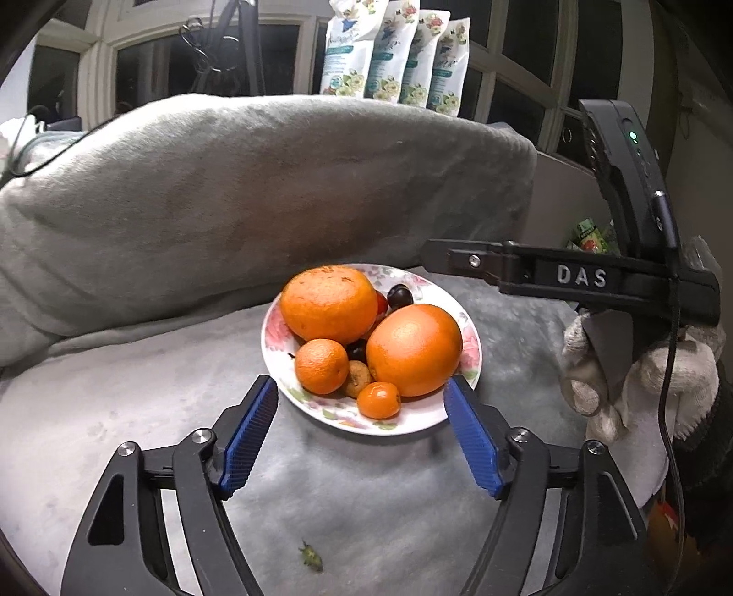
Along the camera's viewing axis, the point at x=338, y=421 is 16.2 centimetres out.
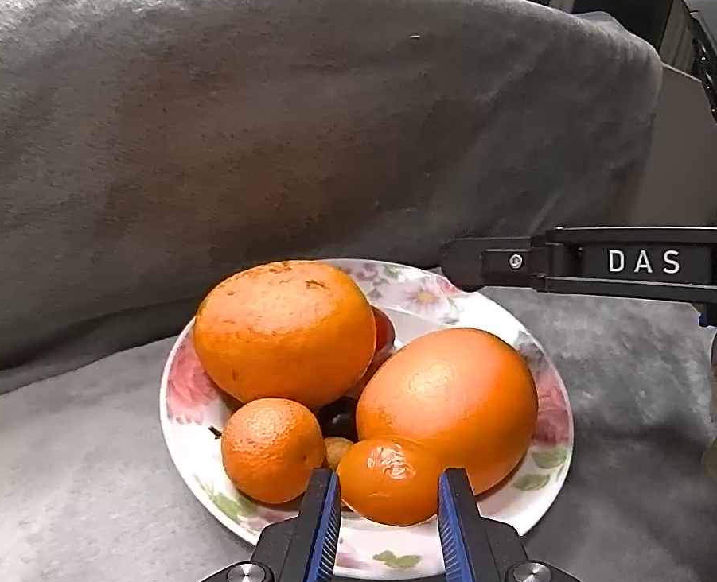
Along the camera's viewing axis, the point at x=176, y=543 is 16.0 centimetres out.
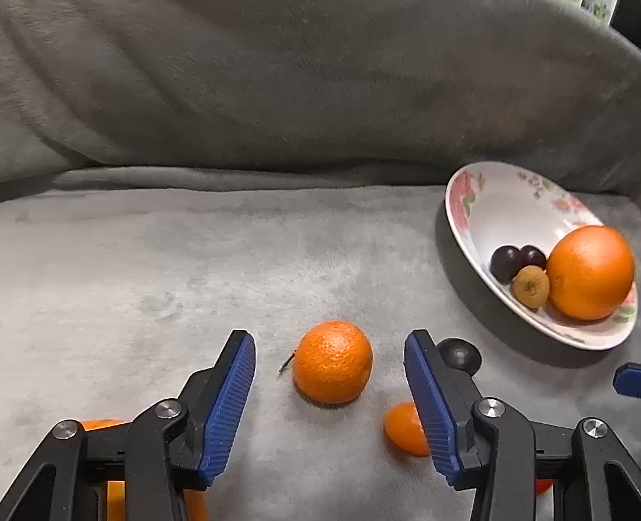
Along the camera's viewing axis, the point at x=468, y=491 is 13.7 centimetres out.
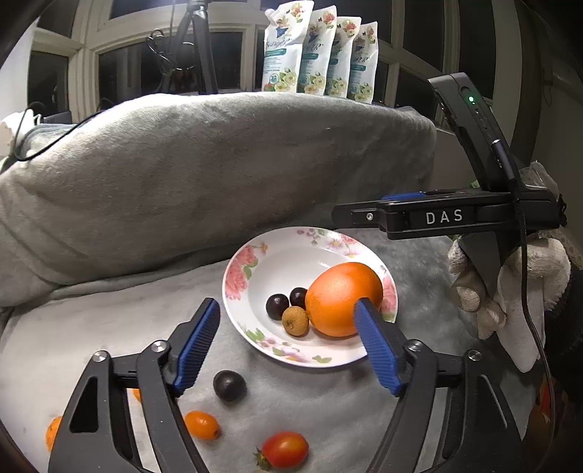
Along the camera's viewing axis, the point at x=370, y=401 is 14.7 centimetres out.
